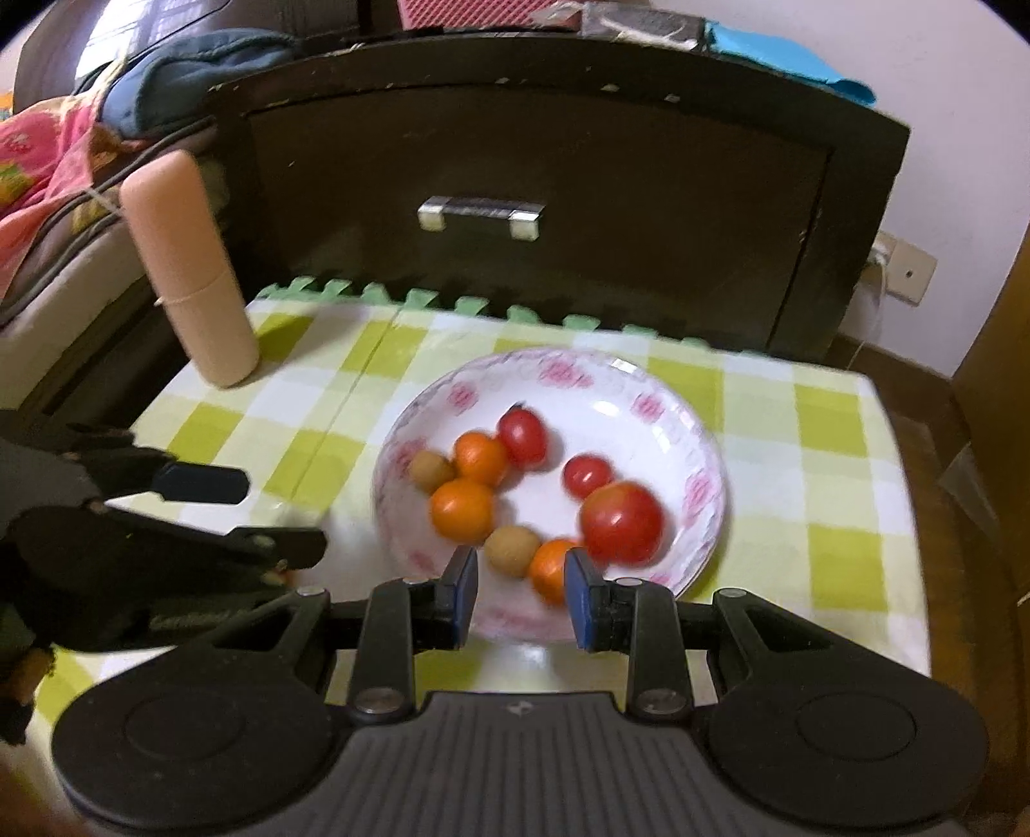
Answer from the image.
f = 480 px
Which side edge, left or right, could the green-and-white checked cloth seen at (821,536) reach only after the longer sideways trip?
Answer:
Left
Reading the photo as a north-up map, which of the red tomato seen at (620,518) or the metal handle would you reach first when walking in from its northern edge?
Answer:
The metal handle
